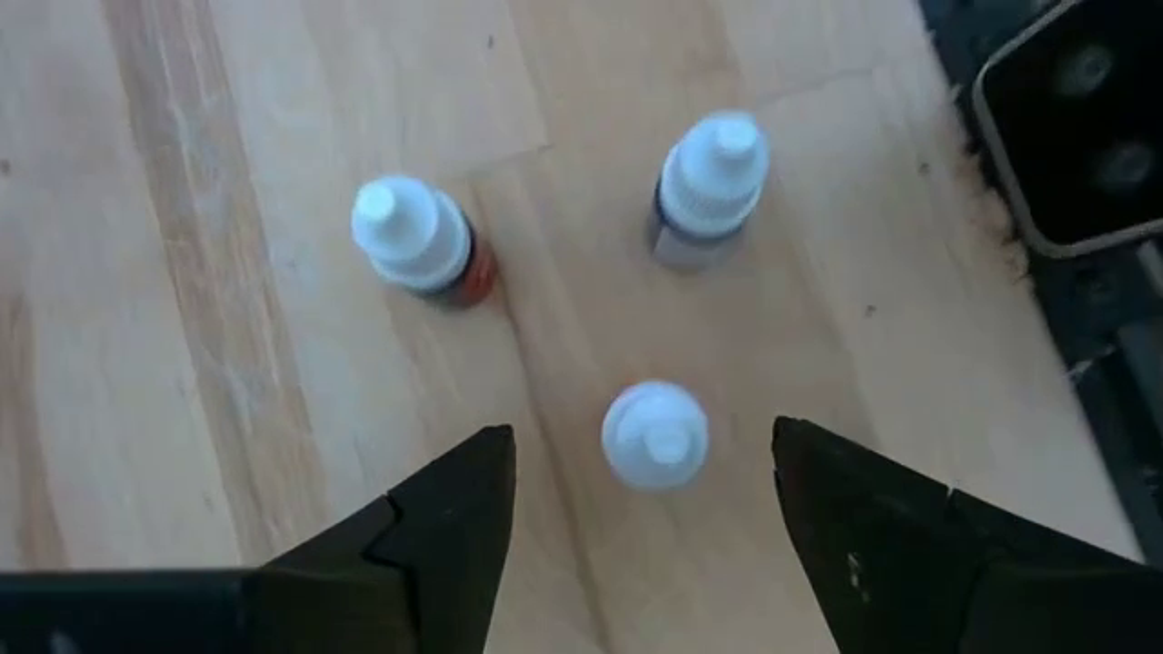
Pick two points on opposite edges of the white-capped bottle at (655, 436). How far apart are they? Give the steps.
True size ≈ 1.7 cm
Opposite edges: (602, 436), (709, 436)
Apparent size = 709 − 602 = 107 px
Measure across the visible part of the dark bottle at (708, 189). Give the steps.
True size ≈ 1.7 cm
Opposite edges: (662, 174), (756, 206)
Apparent size = √((756 − 662)² + (206 − 174)²) = 99 px
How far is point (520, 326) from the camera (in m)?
0.131
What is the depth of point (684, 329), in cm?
13.0
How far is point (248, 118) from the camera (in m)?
0.137
